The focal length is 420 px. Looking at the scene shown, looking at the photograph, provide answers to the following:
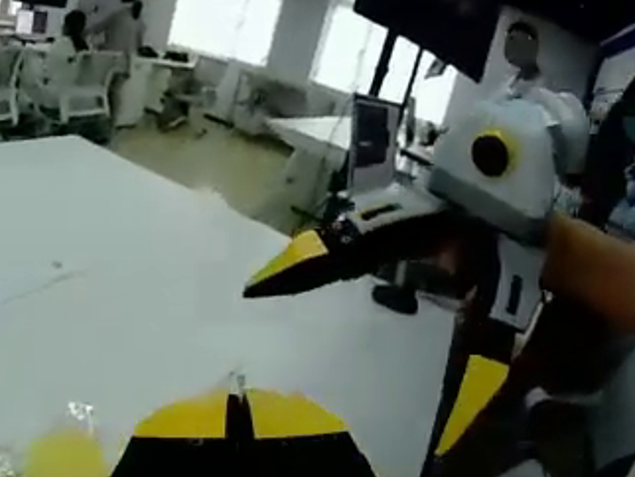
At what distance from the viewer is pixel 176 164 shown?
11.344ft

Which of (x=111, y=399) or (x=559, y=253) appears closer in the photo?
(x=559, y=253)

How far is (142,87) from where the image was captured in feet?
12.935

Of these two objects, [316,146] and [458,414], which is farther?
[316,146]

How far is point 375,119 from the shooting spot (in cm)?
104.5

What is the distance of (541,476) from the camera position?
0.994ft

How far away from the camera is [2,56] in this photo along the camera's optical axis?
1838 mm

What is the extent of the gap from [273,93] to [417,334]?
463.0 centimetres

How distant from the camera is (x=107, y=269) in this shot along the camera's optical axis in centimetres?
60.4

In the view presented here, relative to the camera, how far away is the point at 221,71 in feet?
15.526

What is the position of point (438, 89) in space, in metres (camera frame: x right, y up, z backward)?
(1.396, 1.590, -4.302)

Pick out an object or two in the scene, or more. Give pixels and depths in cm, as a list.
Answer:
- small round yellow block (64, 464): 27.0 cm

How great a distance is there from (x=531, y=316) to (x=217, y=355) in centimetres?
43.8

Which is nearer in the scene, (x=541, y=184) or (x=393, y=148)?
(x=541, y=184)

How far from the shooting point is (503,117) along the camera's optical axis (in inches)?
7.51

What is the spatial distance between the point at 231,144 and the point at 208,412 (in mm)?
4743

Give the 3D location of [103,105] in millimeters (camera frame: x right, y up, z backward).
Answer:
(-1635, 1024, -2809)

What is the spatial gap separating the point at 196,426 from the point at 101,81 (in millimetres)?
3277
